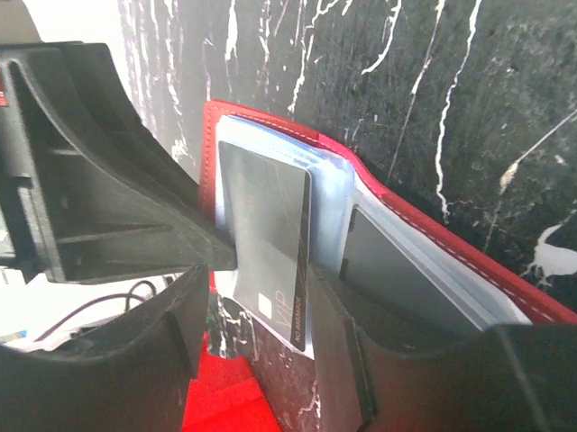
1. what is distance of the surface at [434, 278] to the camera
around 4.1 in
2. What's the depth of the surface at [452, 366] in this frame?
around 1.7 in
3. What is the distance between the camera and the surface at [442, 287]?
around 4.0 in
